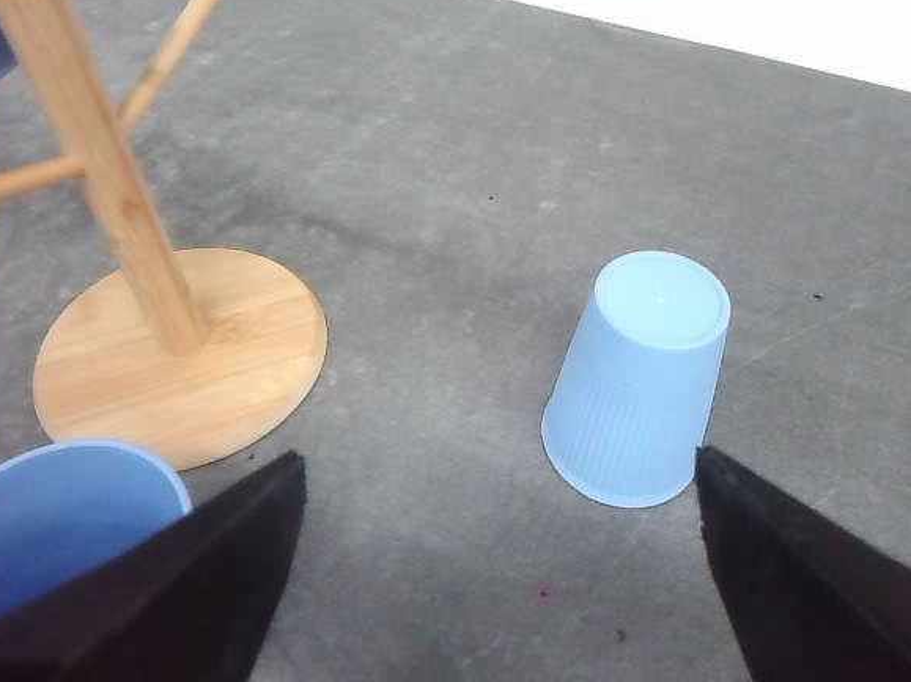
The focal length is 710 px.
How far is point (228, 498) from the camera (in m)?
0.104
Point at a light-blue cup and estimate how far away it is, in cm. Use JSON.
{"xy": [630, 407], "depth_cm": 30.3}
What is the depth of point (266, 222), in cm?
47.4
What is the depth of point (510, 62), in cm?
62.6
